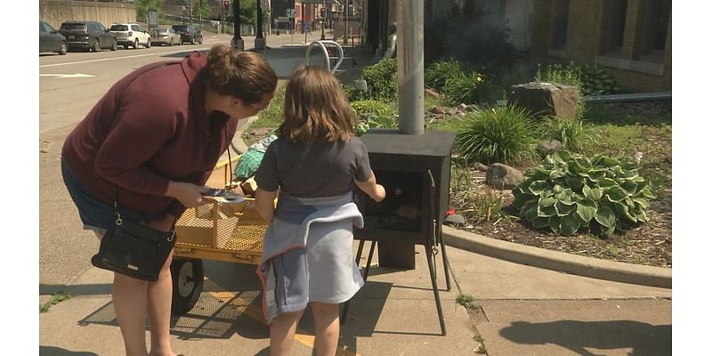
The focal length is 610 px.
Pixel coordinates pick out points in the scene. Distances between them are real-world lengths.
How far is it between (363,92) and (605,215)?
696cm

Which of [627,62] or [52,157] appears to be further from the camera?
[627,62]

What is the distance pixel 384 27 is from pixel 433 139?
69.2 feet

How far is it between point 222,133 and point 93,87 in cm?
1400

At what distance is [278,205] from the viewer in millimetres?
2787

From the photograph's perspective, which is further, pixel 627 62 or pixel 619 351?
pixel 627 62

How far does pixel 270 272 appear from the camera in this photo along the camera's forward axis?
277 cm

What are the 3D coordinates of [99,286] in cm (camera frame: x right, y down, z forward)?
(-178, 75, 423)

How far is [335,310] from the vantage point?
2855mm

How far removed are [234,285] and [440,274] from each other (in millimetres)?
1478

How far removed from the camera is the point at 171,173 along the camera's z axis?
8.64 ft

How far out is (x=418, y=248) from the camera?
16.5 ft

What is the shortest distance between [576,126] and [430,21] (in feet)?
35.8

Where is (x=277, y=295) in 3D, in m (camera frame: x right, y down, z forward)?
(-0.35, 0.52, 2.72)

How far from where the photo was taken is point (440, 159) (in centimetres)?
345

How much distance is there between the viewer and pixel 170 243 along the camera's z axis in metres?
2.85

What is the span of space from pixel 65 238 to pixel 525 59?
14207mm

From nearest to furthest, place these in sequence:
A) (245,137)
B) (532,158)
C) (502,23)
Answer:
(532,158) → (245,137) → (502,23)

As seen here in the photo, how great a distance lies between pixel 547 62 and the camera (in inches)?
648

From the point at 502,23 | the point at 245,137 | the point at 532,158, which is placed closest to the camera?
the point at 532,158

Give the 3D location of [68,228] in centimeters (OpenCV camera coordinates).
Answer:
(-253, 44, 538)

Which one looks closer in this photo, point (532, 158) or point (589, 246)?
point (589, 246)

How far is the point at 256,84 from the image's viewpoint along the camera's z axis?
2486mm
